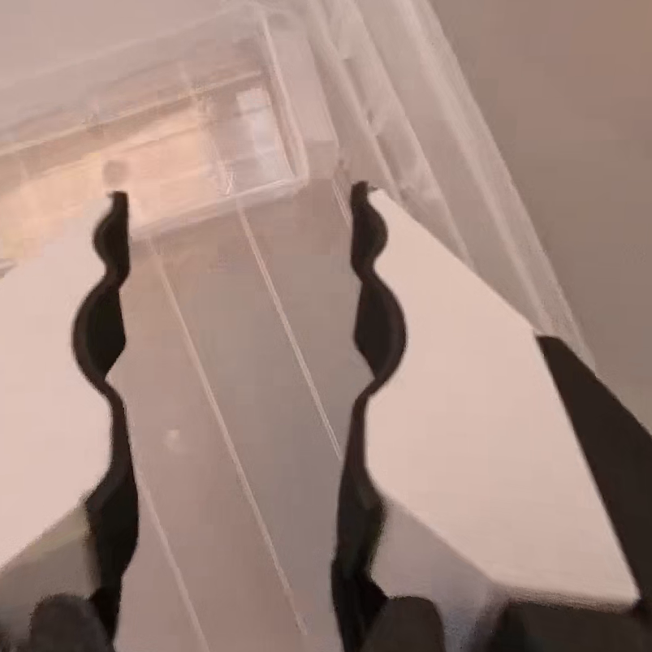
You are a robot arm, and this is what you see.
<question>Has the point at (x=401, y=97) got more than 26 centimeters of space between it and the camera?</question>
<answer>No.</answer>
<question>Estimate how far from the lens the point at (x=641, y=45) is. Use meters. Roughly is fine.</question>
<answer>Roughly 0.23 meters.</answer>
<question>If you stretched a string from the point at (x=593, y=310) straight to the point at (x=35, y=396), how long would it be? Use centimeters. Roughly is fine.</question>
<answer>Roughly 20 centimeters.</answer>
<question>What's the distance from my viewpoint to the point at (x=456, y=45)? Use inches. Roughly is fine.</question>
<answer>Roughly 9 inches.</answer>
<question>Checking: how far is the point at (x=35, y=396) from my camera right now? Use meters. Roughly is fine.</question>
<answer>Roughly 0.08 meters.</answer>
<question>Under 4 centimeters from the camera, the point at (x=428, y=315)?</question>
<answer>No.</answer>
